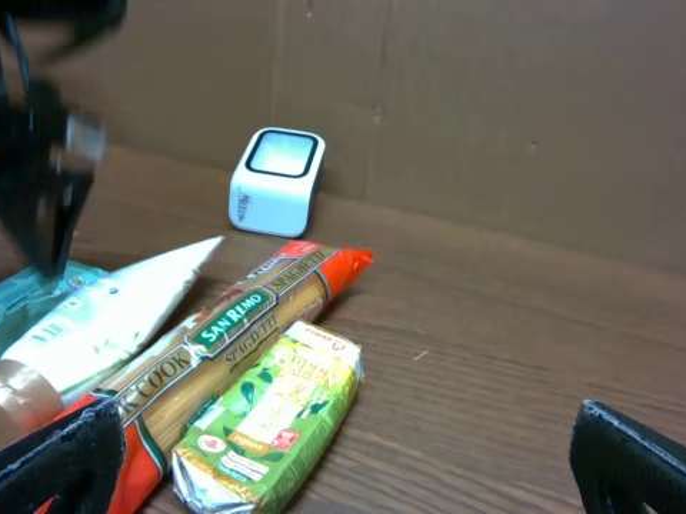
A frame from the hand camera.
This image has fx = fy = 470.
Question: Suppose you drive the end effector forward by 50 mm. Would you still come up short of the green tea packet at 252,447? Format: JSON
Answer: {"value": true}

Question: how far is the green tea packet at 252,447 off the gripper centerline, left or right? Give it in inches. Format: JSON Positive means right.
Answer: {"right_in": -2.0}

